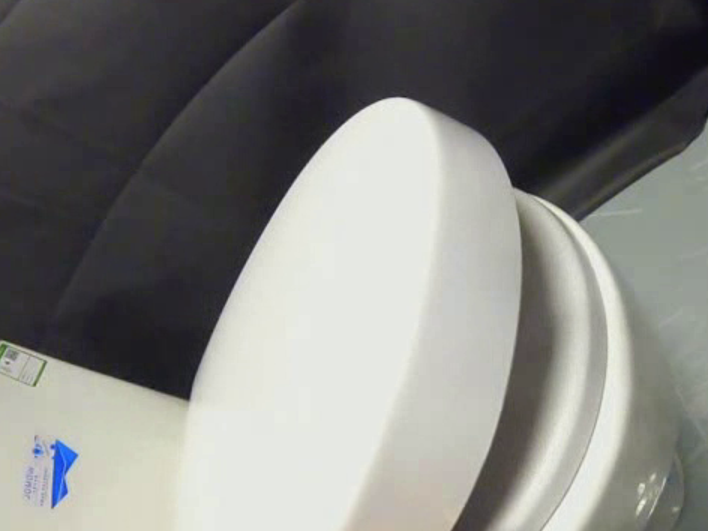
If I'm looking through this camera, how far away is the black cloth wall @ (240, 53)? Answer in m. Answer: It's about 0.586 m away.
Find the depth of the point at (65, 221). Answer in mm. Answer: Looks like 665 mm.
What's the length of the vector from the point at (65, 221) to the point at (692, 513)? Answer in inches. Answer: That's roughly 37.2 in.
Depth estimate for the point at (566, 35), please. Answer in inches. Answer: The point at (566, 35) sits about 24.2 in away.
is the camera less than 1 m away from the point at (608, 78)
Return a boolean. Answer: True
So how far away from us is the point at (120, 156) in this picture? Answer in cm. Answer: It's roughly 63.3 cm from the lens.
